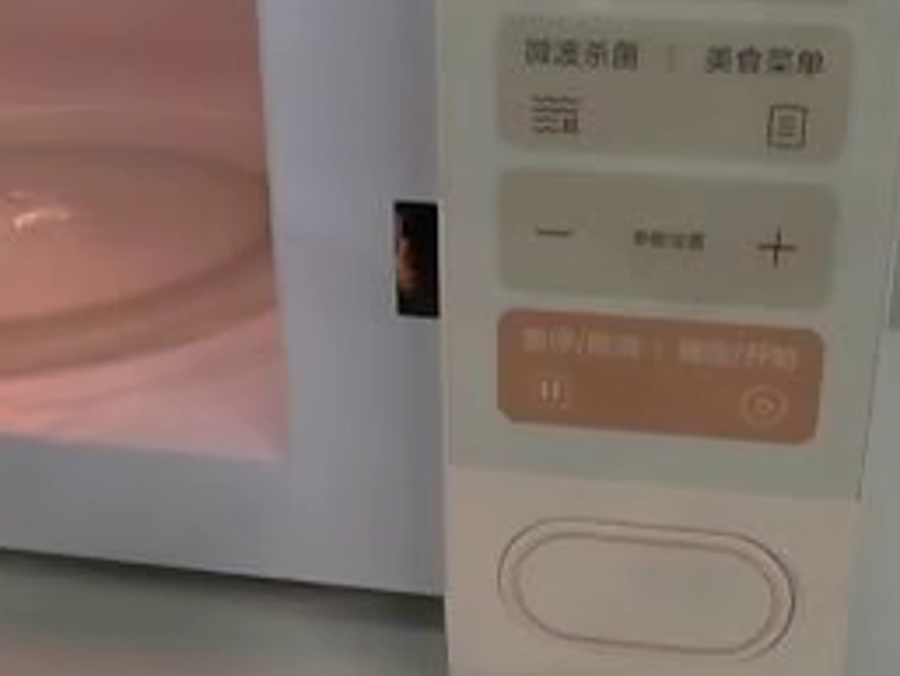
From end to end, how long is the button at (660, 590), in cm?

5.7

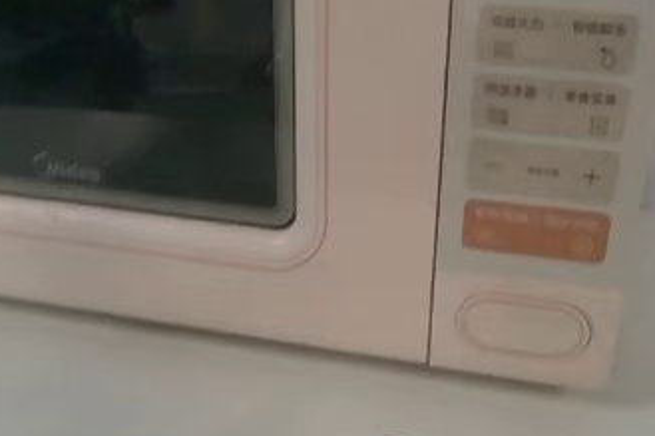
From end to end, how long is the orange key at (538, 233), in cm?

5.6

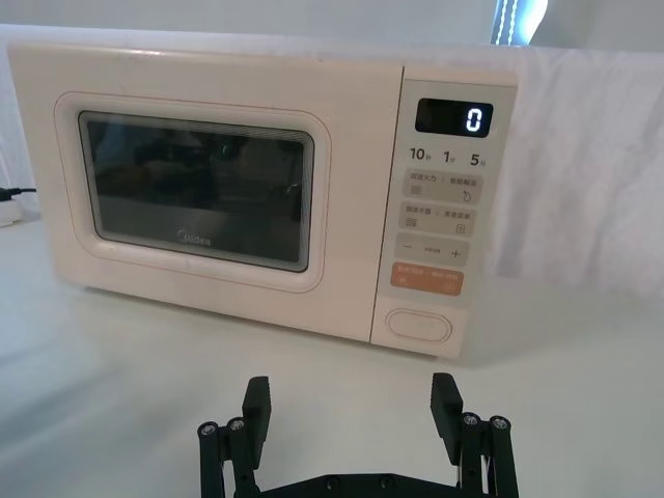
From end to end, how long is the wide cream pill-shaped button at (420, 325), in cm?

5.7

